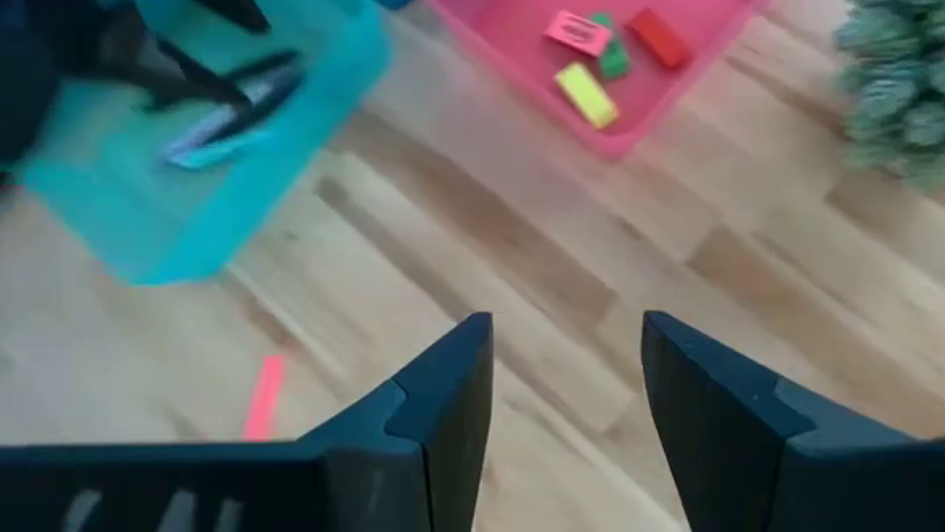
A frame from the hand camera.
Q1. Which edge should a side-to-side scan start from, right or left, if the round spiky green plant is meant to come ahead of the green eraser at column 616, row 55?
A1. Right.

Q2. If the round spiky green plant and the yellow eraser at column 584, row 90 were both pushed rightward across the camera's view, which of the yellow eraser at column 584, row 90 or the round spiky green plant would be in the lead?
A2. The round spiky green plant.

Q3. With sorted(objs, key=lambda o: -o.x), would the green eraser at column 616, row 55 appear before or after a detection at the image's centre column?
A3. Before.

